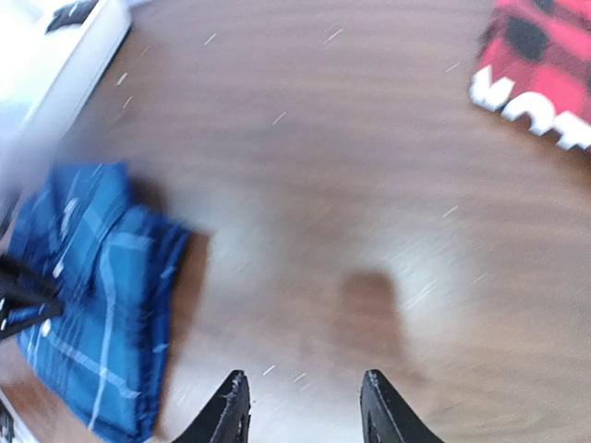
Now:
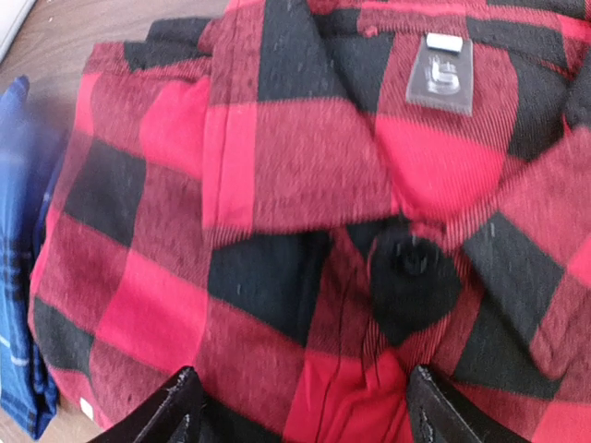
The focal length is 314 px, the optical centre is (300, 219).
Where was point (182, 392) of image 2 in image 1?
on the gripper
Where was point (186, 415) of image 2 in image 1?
on the gripper
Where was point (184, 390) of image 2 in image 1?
on the gripper
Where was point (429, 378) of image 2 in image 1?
on the gripper
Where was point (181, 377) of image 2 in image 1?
on the gripper
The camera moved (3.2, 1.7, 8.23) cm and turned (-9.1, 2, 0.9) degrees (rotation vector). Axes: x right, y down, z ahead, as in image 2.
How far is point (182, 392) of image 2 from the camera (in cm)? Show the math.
Same point in image 1: it moves with the camera, so can't triangulate
Depth ≈ 7.6 cm
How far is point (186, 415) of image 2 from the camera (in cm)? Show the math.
Same point in image 1: it moves with the camera, so can't triangulate
Depth ≈ 7.8 cm
